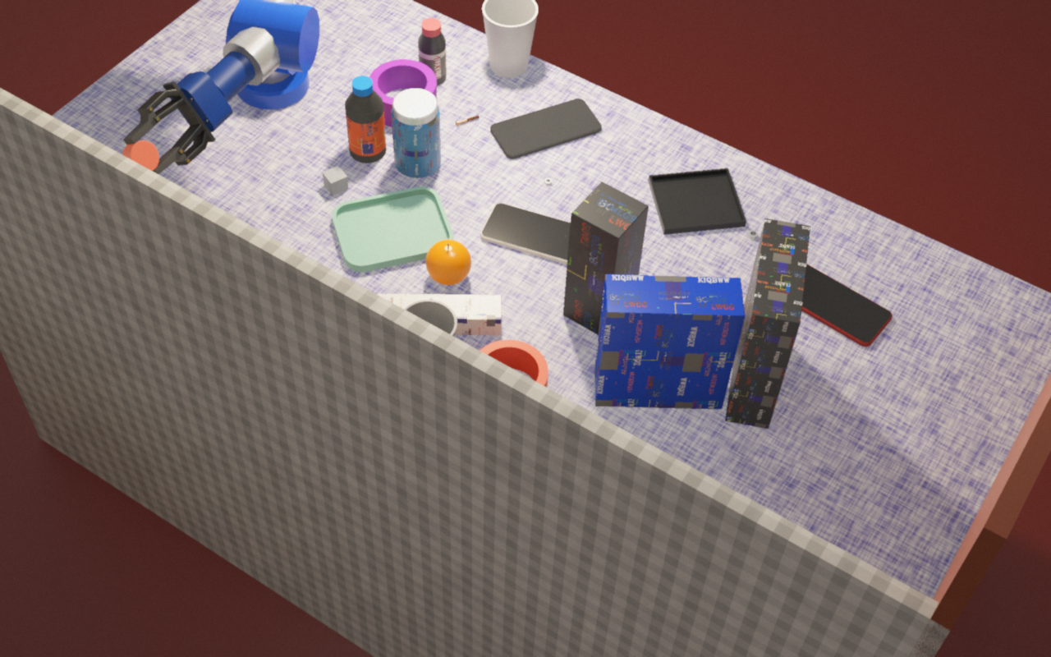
I need to know which is nearer the camera, the jar near (416, 133) or the box near (667, 341).
(A) the jar
(B) the box
=> B
Tell me how far into the scene the cube near (335, 181) sits, measured from the camera.
(A) 2.0 metres
(B) 5.5 metres
(C) 2.8 metres
(D) 3.9 metres
=> A
Is it the spot at pixel (804, 323) or the spot at pixel (752, 330) that's farther from the camera?
(A) the spot at pixel (752, 330)
(B) the spot at pixel (804, 323)
=> B
What distance separates the cylinder near (143, 153) from the camera?
(A) 15.1 metres
(B) 3.5 metres
(C) 1.7 metres
(D) 7.3 metres
=> C
Assess if the spot at pixel (364, 260) is at a larger distance from the camera than the spot at pixel (887, 212).
(A) Yes
(B) No
=> B
camera distance: the spot at pixel (822, 78) less than the spot at pixel (537, 352)?
(A) No
(B) Yes
=> A
